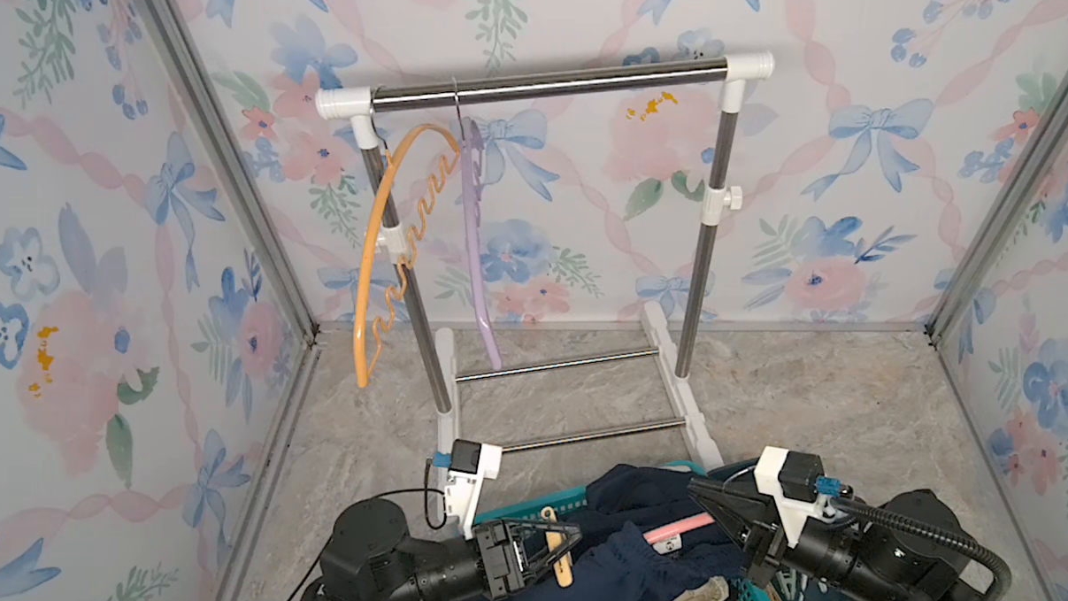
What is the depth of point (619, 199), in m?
1.08
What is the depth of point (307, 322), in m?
1.24
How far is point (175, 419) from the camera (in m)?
0.89
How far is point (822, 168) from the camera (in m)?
1.03
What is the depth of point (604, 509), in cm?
84.3
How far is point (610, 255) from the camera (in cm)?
115.4
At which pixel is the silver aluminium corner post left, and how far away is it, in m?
(236, 156), 0.978 m
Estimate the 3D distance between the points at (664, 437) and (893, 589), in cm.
54.9
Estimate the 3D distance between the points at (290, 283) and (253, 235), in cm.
12.6
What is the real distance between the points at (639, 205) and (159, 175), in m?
0.68
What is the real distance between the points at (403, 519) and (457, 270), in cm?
72.7
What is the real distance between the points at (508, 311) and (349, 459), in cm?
39.9
